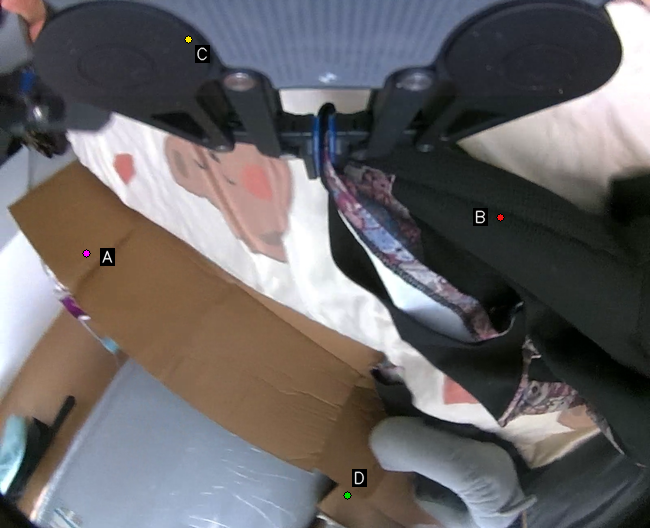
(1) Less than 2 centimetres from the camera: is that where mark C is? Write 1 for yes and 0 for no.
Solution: 0
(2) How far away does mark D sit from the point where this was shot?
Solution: 39 centimetres
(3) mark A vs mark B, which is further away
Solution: mark A
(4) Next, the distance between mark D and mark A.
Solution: 63 centimetres
